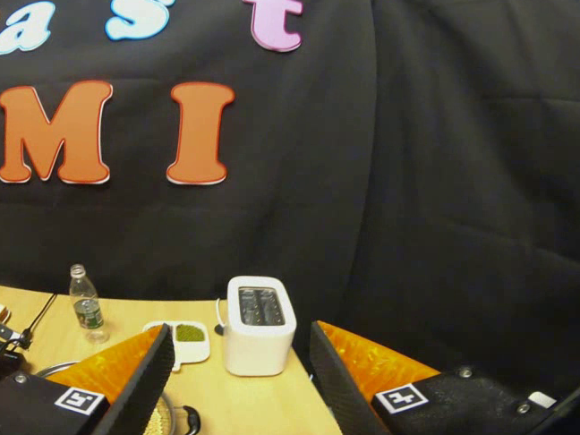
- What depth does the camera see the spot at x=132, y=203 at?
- 0.632 m
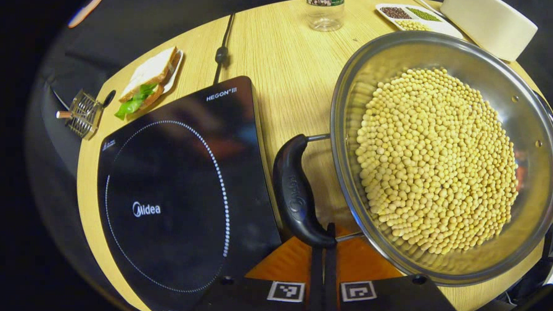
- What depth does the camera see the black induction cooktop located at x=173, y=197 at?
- 0.159 m
